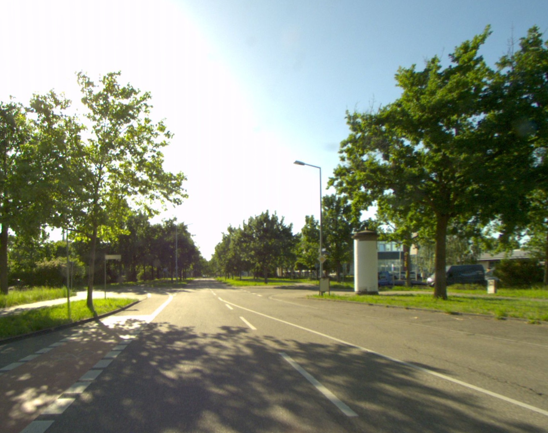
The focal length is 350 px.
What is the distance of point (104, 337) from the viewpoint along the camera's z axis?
8605mm

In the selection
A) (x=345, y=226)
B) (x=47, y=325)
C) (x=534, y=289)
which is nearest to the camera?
(x=47, y=325)

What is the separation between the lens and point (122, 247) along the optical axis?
49.7 m

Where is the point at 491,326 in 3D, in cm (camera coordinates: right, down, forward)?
(637, 347, 1205)

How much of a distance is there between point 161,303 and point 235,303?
4428mm

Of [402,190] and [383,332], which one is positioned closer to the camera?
[383,332]

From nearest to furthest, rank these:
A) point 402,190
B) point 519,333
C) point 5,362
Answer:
point 5,362 < point 519,333 < point 402,190

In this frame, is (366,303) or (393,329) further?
(366,303)

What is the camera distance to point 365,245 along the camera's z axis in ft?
79.6

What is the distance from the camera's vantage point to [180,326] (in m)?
10.5

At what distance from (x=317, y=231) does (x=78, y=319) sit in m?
40.0

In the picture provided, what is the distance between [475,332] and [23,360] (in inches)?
468

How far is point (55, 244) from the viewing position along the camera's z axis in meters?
46.0

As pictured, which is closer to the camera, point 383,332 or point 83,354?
point 83,354

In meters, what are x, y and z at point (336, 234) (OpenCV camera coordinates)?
(7.38, 2.48, 48.09)

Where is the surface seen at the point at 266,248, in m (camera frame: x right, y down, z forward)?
(-1.47, 4.40, 48.02)

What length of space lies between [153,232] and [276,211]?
21030mm

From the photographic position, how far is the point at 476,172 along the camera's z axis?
50.3ft

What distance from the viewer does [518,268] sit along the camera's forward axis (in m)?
26.0

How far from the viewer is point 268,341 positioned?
8526mm

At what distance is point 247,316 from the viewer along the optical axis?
44.2 feet

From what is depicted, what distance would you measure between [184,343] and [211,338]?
988mm

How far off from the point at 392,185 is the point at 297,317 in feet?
23.9
